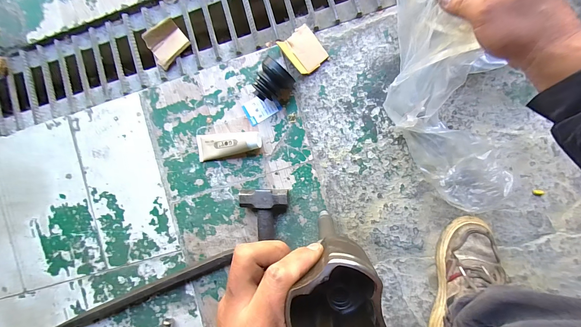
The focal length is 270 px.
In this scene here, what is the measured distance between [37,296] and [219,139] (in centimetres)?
63.4

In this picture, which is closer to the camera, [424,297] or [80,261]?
[424,297]

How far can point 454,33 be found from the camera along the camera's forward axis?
352mm

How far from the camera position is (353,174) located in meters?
0.603

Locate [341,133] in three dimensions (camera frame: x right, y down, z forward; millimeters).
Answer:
(115, -68, 607)

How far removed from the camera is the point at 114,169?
663 mm

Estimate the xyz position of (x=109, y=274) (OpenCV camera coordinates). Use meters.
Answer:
(-0.445, 0.274, 0.670)

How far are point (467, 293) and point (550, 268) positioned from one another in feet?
0.784

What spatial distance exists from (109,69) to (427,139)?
77.5 cm

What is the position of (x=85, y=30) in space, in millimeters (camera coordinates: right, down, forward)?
(-507, -331, 681)

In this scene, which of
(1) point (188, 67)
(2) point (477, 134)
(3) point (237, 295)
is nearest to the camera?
(3) point (237, 295)

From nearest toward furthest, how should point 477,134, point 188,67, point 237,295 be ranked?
point 237,295
point 477,134
point 188,67

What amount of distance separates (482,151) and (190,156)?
2.020 feet

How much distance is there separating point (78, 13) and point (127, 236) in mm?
560

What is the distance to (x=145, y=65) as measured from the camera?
0.669 m

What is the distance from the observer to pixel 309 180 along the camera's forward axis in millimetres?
612

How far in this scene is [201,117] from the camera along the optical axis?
2.105 feet

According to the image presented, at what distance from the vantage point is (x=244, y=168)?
0.628 meters

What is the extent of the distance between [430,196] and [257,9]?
0.593 meters

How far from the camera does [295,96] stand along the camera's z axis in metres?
0.620

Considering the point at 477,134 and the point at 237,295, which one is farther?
the point at 477,134

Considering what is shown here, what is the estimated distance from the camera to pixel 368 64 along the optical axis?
1.988 feet

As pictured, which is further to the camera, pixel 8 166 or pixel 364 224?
pixel 8 166
